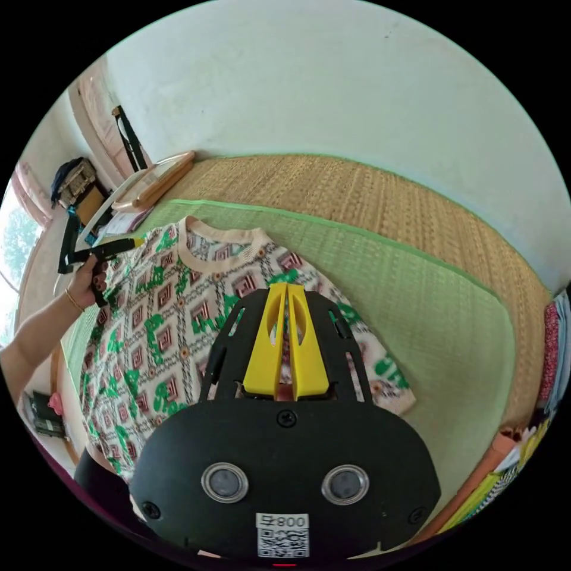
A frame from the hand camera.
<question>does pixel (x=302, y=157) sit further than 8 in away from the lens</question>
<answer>yes</answer>
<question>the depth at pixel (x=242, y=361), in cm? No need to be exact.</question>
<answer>around 7 cm</answer>
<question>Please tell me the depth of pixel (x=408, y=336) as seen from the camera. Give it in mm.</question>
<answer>around 204 mm</answer>
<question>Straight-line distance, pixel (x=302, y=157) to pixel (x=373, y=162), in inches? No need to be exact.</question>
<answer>around 9 in</answer>
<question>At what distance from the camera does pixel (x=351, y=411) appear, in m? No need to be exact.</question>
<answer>around 0.05 m</answer>
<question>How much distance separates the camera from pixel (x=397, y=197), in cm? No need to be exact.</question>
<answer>around 32 cm</answer>
